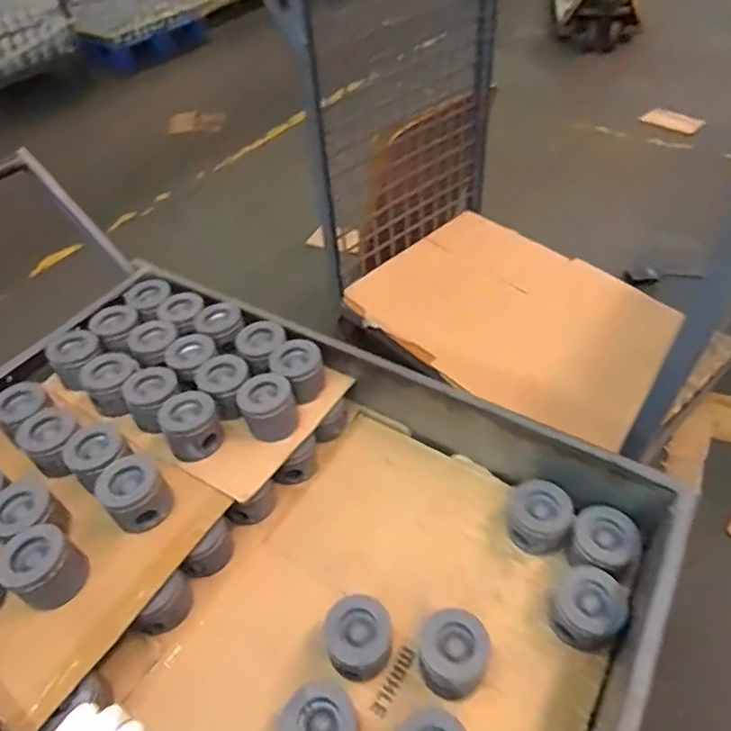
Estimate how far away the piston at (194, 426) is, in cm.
94.0
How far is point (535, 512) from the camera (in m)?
0.83
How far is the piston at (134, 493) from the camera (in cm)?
84.6
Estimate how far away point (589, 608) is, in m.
0.74
